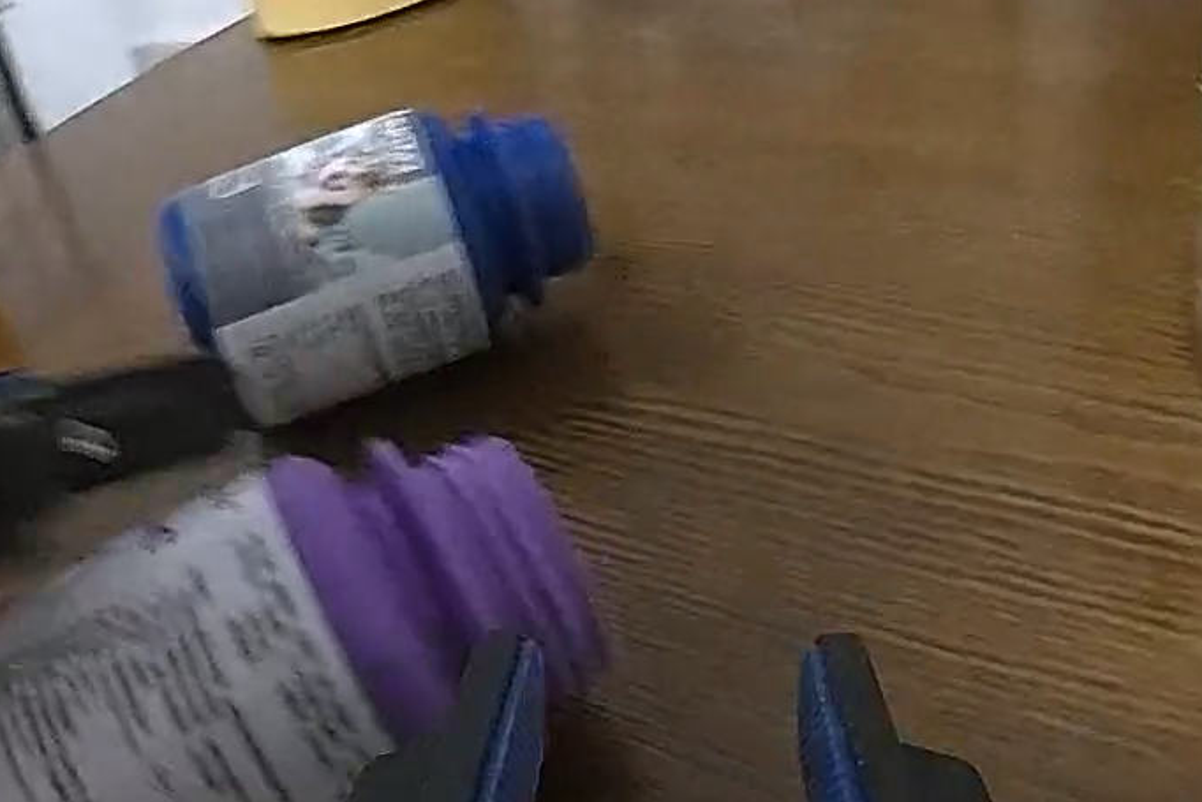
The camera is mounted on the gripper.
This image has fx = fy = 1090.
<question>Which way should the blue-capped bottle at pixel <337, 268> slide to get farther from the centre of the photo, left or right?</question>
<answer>Left</answer>
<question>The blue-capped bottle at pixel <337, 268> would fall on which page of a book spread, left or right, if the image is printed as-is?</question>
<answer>Left</answer>
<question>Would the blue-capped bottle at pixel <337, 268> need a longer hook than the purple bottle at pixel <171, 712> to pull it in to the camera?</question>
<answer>Yes</answer>
